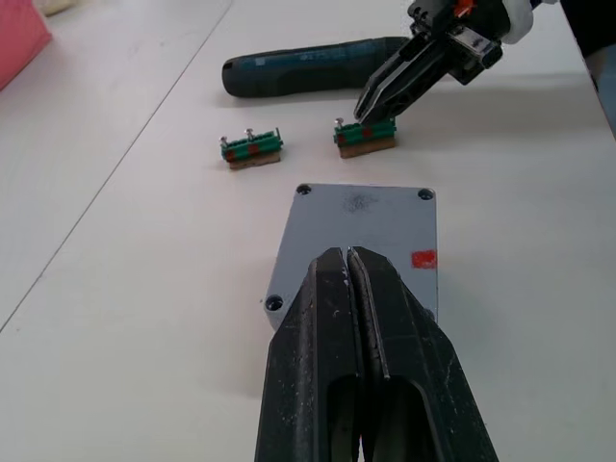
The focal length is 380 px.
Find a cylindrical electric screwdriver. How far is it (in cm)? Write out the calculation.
Location: (308, 65)
Edges: (313, 46), (319, 90)
Size in the image = √((319 - 313)² + (90 - 46)²) = 44 px
Physical size ≈ 3.7 cm
Distance = focal length · physical size / size in the image = 380 · 3.7 / 44 = 32.0 cm
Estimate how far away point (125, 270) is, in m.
0.26
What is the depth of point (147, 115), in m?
0.36
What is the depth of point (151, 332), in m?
0.22
